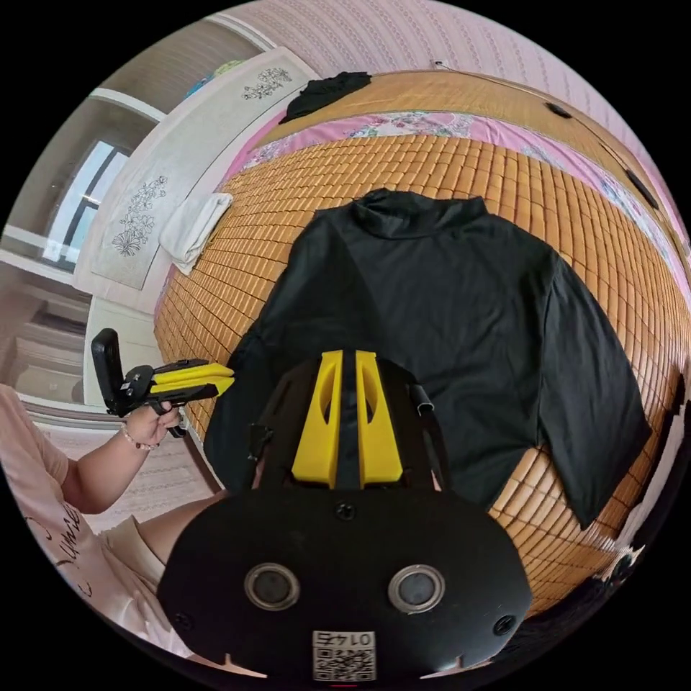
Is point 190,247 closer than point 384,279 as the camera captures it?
No

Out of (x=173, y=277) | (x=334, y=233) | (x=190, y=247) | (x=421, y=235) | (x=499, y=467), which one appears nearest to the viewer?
(x=499, y=467)

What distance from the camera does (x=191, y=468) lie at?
3.894 ft

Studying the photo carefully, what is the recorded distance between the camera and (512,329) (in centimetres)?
17.9

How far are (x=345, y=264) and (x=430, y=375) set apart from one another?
0.642 ft

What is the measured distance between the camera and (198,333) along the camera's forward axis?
0.449 meters

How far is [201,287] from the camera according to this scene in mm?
490

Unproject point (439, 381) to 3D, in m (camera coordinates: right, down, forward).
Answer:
(0.103, 0.030, 0.209)

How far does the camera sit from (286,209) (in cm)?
37.4

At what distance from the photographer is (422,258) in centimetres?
23.5

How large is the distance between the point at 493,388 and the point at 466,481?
10.6 cm

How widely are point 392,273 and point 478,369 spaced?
0.160m

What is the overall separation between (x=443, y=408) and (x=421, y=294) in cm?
13.7

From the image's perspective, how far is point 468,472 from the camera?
0.172 meters

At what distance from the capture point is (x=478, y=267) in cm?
20.2

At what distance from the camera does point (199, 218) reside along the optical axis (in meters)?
0.452

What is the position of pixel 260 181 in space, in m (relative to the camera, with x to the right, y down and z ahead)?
(-0.279, -0.559, 0.481)

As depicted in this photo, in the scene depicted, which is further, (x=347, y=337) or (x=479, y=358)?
(x=347, y=337)

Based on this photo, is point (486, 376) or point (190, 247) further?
point (190, 247)

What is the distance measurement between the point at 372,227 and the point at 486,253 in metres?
0.162

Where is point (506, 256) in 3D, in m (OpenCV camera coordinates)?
(0.193, -0.118, 0.182)

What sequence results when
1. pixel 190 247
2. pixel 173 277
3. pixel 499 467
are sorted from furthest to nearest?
pixel 173 277, pixel 190 247, pixel 499 467

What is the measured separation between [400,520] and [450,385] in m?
0.190
